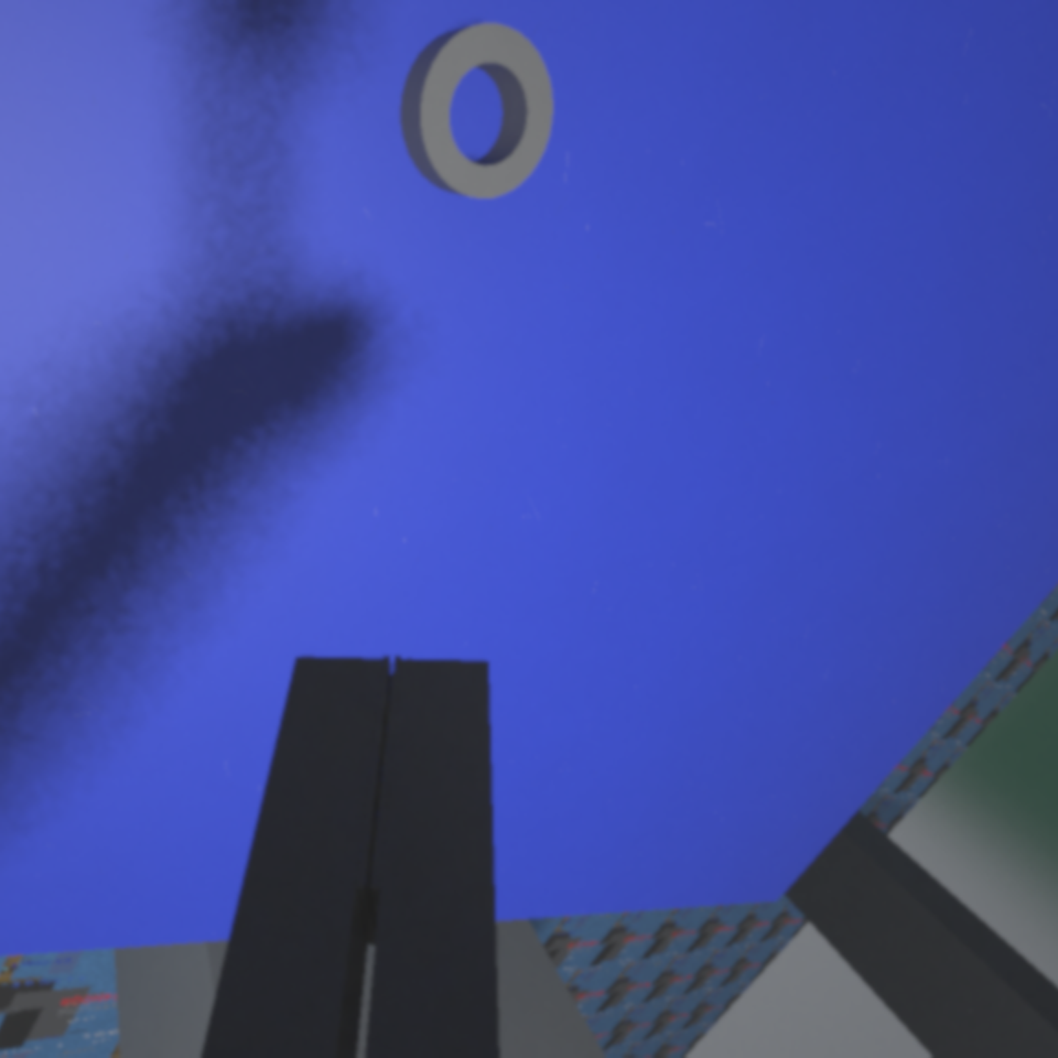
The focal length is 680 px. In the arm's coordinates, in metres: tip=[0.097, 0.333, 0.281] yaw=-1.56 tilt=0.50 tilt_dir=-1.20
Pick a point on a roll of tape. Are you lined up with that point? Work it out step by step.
Roll of tape: at (516, 100)
Spot straight below the gripper: (206, 354)
Error right in the image: about 0.127 m
Error up in the image: about 0.082 m
Image right, in the arm's axes = (cos(yaw), sin(yaw)) = (cos(-1.56), sin(-1.56)) = (0.011, -1.000)
Image up, in the arm's axes = (-sin(yaw), cos(yaw)) = (1.000, 0.011)
Move = error right * image right + error up * image up = 0.127 * (0.011, -1.000) + 0.082 * (1.000, 0.011) = (0.083, -0.126) m
New position = tip + move = (0.097, 0.333) + (0.083, -0.126) = (0.180, 0.207) m
Distance to move = sqrt(0.083^2 + (-0.126)^2) = 0.151 m
Lined up (within 0.02 m)? 0.151 >= 0.02, so no
